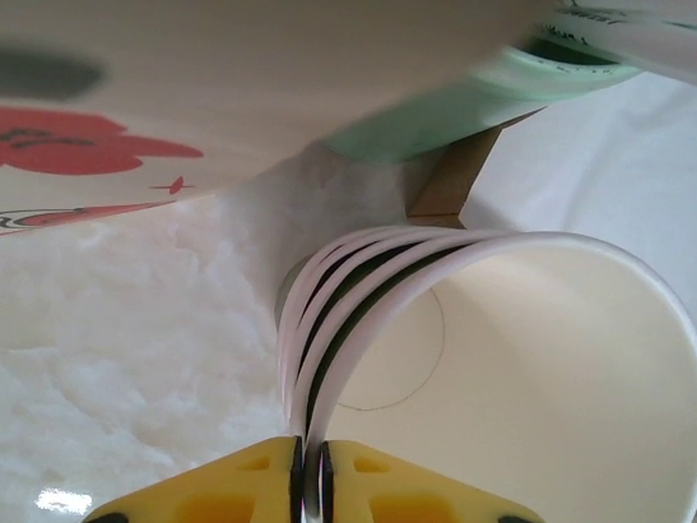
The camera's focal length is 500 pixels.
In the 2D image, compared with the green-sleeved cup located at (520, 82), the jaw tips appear lower.
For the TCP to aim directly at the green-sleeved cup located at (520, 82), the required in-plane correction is 4.9 cm to the right and 6.2 cm up.
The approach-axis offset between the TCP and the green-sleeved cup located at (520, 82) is 5.9 cm.
